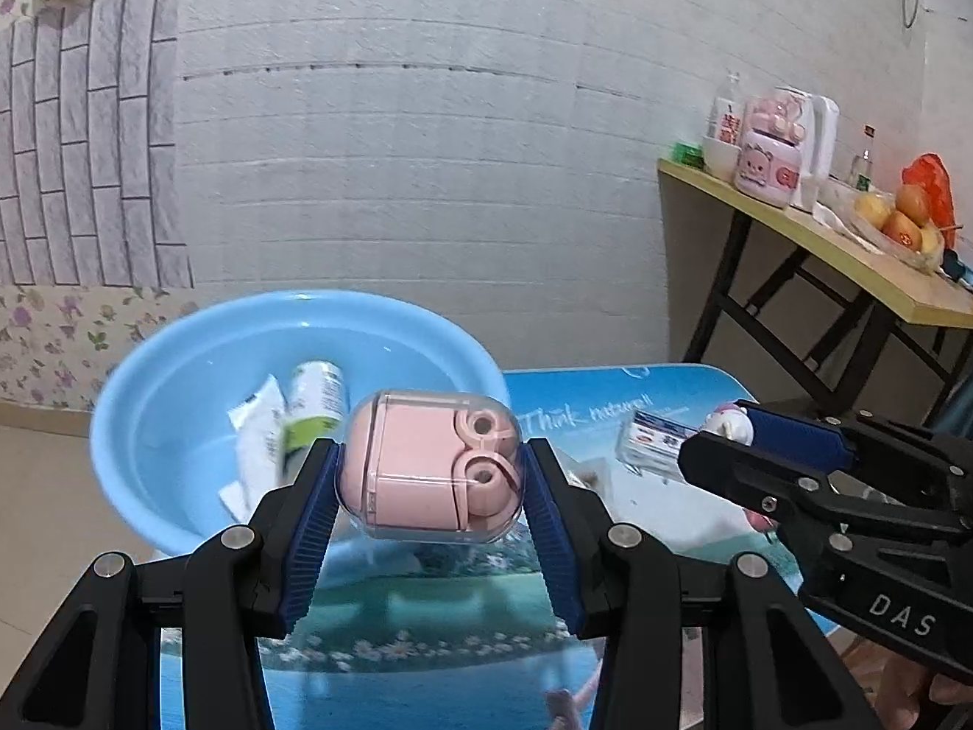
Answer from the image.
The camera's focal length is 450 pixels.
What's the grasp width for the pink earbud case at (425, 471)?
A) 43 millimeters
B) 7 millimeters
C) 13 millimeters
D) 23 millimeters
A)
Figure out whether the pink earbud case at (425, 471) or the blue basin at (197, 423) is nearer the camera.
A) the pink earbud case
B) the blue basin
A)
